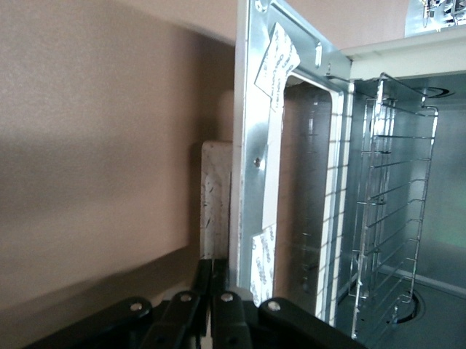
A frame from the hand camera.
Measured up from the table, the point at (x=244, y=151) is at 6 cm.
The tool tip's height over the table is 4 cm.
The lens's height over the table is 14 cm.
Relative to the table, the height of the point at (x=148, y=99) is 0 cm.
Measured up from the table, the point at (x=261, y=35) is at 6 cm.
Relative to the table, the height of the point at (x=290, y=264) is 2 cm.
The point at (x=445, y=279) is 12 cm above the table.
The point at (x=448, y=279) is 12 cm above the table.
